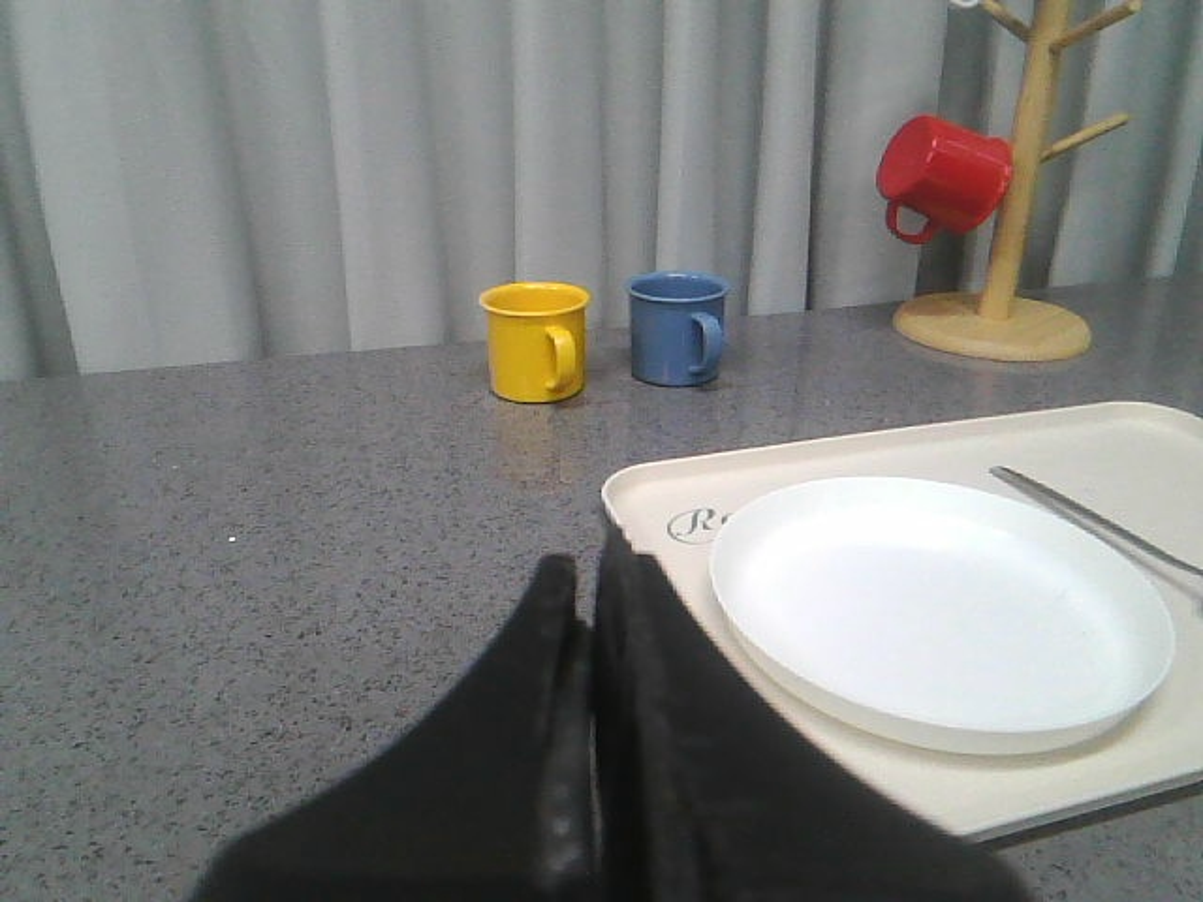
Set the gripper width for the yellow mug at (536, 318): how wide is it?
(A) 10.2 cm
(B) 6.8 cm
(B)
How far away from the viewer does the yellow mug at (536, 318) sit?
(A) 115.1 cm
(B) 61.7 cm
(B)
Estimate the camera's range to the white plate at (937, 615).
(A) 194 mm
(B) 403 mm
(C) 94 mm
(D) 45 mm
(B)
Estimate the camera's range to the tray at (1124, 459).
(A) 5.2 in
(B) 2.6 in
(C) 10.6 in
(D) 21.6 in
(D)
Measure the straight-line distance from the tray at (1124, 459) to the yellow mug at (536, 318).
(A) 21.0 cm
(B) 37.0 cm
(B)
